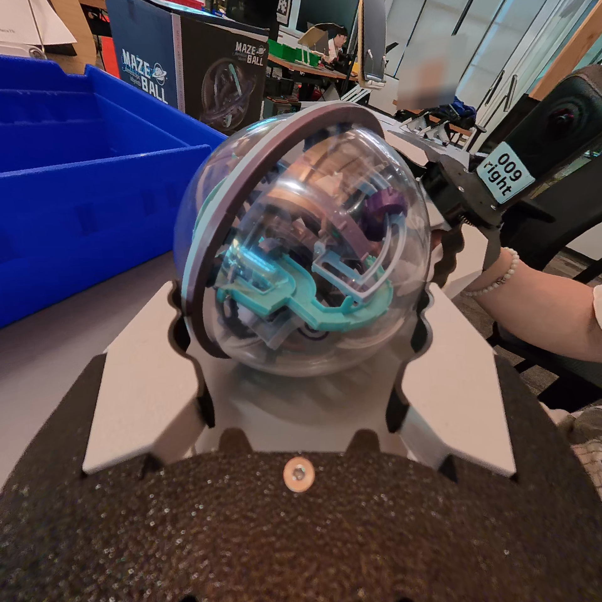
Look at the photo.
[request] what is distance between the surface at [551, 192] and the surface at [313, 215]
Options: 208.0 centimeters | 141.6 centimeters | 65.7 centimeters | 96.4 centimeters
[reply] 141.6 centimeters
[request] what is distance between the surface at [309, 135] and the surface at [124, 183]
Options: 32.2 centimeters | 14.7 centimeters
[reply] 14.7 centimeters
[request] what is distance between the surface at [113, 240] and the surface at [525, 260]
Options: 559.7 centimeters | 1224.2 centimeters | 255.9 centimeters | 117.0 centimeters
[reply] 117.0 centimeters
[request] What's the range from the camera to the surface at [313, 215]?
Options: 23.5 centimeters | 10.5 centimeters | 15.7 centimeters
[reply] 10.5 centimeters
